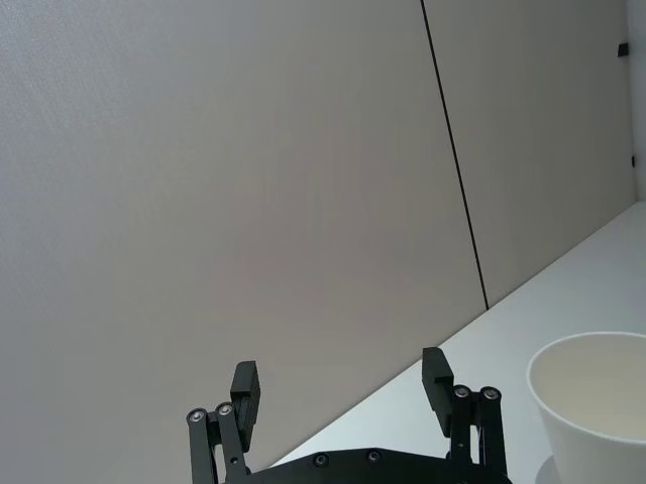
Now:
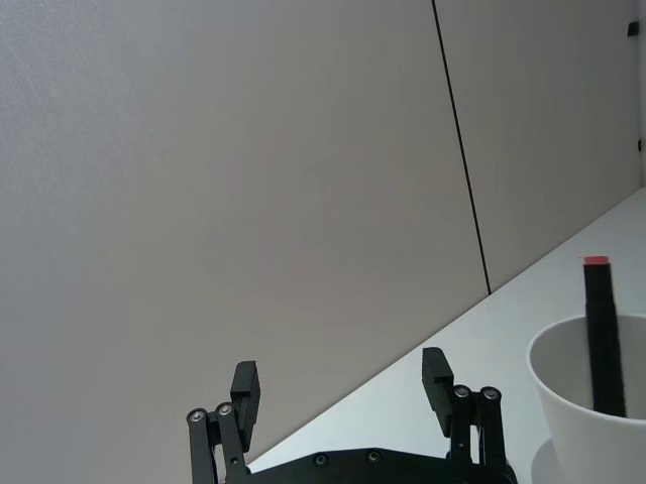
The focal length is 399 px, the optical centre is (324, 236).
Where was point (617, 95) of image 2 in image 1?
[610, 112]
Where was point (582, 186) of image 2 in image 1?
[578, 201]
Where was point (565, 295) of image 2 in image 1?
[564, 310]
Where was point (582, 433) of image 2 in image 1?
[584, 452]
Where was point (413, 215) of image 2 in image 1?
[412, 231]
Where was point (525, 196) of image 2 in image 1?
[522, 211]
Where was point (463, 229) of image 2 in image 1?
[462, 244]
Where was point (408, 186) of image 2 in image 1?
[407, 202]
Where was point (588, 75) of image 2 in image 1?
[582, 93]
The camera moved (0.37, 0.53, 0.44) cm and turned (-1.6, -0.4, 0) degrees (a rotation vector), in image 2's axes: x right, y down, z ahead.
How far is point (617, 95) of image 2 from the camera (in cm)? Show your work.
In image 1: (610, 112)
Lens distortion: small
Without the rotation = (610, 112) rotated by (1.6, 0.4, 0) degrees = (617, 99)
Shift in y = 99 - 95 = 4 px, too small to triangulate
Depth ≈ 60.1 cm
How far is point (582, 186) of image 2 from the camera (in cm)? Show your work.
In image 1: (578, 201)
Lens distortion: small
Without the rotation = (578, 201) rotated by (1.6, 0.4, 0) degrees = (583, 190)
Shift in y = 190 - 186 = 4 px, too small to triangulate
Depth ≈ 59.2 cm
